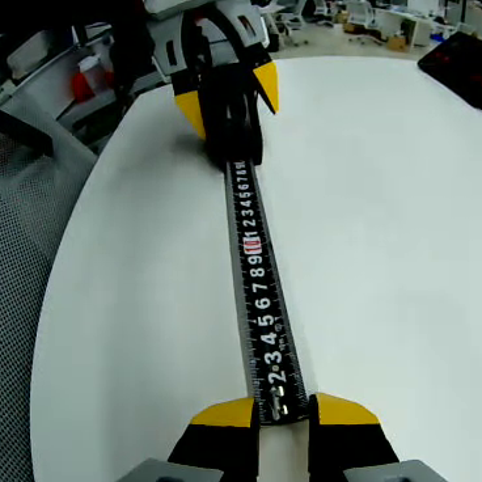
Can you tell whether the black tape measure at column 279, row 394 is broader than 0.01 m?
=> Yes
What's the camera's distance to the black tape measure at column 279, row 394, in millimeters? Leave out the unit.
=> 113
